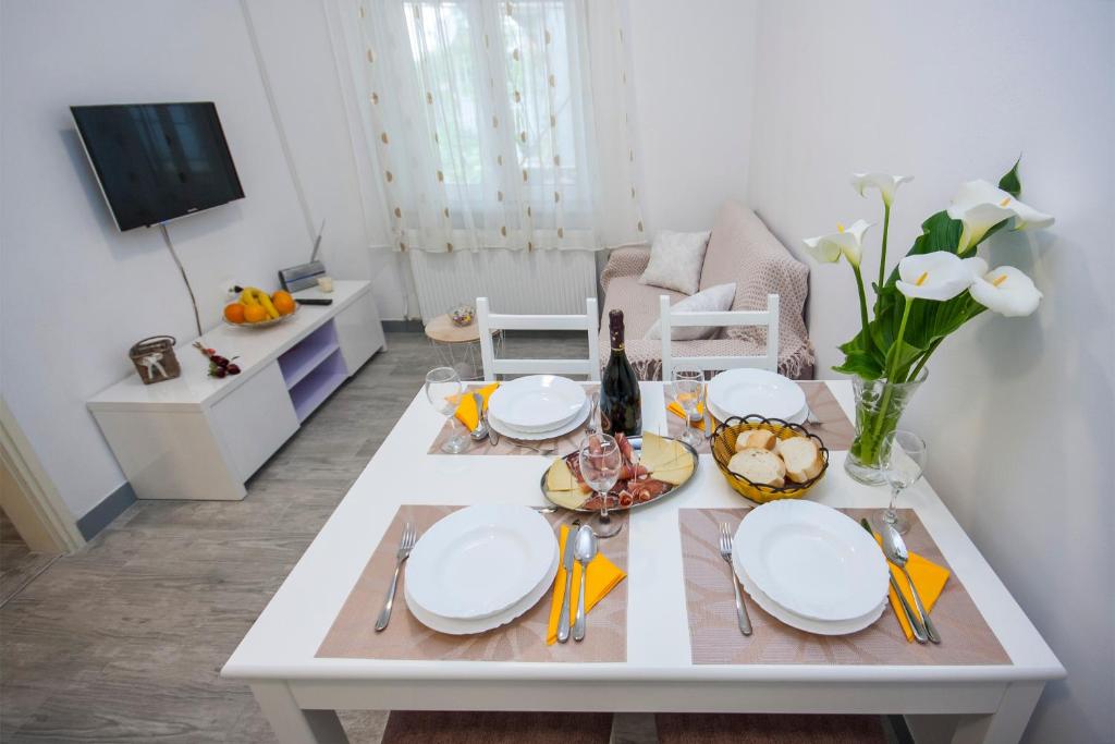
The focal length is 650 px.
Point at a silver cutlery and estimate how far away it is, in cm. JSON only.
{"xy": [567, 580], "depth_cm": 100.5}
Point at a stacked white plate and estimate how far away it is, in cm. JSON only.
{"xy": [480, 568], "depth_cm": 102.6}
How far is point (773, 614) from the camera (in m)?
0.926
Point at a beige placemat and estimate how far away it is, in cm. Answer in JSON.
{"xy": [800, 643], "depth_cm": 90.2}
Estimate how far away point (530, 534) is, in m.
1.063
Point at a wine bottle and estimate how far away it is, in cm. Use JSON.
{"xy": [619, 387], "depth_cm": 133.9}
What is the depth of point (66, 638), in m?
1.779
